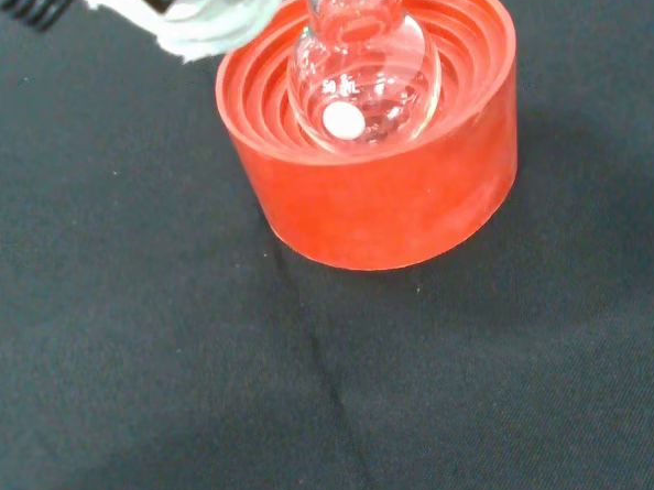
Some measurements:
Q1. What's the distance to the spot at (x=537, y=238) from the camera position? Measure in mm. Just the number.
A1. 216

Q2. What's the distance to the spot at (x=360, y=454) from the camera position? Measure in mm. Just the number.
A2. 186

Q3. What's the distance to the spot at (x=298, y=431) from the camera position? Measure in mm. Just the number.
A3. 194

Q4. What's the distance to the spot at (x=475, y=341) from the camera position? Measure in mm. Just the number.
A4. 199

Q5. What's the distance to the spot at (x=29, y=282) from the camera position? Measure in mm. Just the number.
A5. 252

